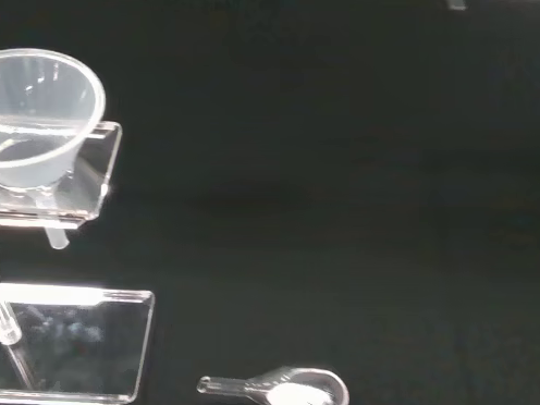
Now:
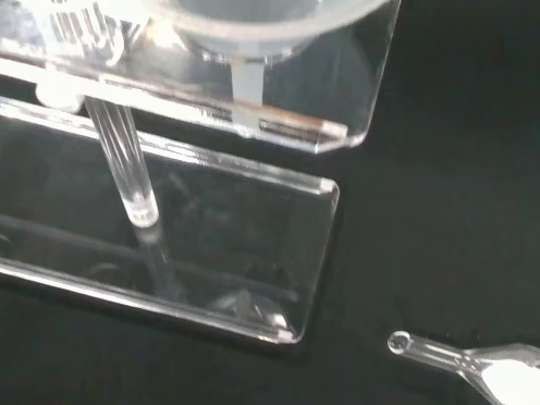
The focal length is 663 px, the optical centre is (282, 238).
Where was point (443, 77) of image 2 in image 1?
[221, 215]
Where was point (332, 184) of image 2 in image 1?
[149, 293]
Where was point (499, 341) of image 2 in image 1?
[276, 373]
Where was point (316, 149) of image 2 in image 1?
[76, 225]
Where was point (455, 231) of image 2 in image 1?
[239, 309]
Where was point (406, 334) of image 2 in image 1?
[208, 377]
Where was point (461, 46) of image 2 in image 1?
[231, 195]
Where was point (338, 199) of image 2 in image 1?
[154, 302]
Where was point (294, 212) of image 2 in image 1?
[123, 317]
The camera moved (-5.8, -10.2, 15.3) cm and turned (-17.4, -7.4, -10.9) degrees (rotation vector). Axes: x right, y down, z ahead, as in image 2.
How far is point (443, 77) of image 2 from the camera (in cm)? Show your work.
In image 1: (221, 215)
Lens distortion: small
Corrected for the turn = (221, 215) rotated by (17.4, 7.4, 10.9) degrees = (332, 2)
Disparity in x = 332 - 443 = -111 px
Pixels from centre = 332 - 282 = 50 px
Depth = (focal length * move right - pixels from centre * move ahead) / disparity = (663 * (-5.8) - 50 * 15.3) / (-111) = (-3845.4 - 765) / (-111) = -4610.4 / (-111) = 41.5 cm
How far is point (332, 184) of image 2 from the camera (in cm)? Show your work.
In image 1: (149, 293)
Lens distortion: small
Corrected for the turn = (149, 293) rotated by (17.4, 7.4, 10.9) degrees = (246, 72)
Disparity in y = 72 - 184 = -112 px
Pixels from centre = 72 - 238 = -166 px
Depth = (focal length * move down - pixels from centre * move ahead) / disparity = (663 * (-10.2) - (-166) * 15.3) / (-112) = (-6762.6 - (-2539.8)) / (-112) = -4222.8 / (-112) = 37.7 cm
